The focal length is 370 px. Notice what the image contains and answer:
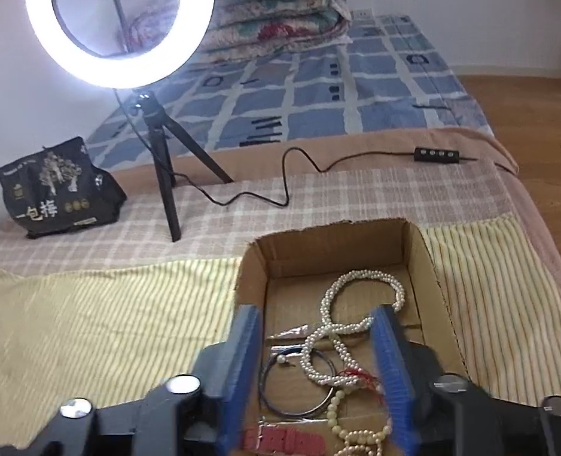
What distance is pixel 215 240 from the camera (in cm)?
48.1

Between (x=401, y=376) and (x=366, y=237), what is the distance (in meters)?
0.292

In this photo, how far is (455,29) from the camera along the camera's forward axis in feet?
4.358

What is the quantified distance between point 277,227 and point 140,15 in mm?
984

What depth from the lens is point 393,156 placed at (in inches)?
21.18

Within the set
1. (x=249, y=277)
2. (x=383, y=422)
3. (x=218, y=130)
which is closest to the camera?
(x=383, y=422)

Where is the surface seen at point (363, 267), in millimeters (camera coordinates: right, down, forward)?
(88, 43, 386)

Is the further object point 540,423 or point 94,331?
point 94,331

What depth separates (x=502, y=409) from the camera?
0.065 meters

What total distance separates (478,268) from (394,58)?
77.3cm

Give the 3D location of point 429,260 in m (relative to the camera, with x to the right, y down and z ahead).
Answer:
(0.131, 0.029, 0.305)

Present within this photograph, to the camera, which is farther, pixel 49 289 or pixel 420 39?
pixel 420 39

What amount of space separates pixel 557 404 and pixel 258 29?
3.921ft

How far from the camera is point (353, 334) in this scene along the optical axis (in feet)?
1.101

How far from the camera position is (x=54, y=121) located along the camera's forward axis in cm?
82.0

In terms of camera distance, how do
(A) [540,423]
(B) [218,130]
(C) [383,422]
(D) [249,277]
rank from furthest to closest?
(B) [218,130], (D) [249,277], (C) [383,422], (A) [540,423]

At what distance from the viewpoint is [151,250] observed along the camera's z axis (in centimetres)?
49.8

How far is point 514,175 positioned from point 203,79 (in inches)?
35.42

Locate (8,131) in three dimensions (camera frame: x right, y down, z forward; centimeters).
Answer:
(-64.3, -21.7, 66.8)

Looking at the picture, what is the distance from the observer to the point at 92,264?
0.500 meters

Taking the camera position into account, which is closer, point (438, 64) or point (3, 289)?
point (3, 289)

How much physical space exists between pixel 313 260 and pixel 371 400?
15.8 centimetres

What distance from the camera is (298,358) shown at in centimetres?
33.2
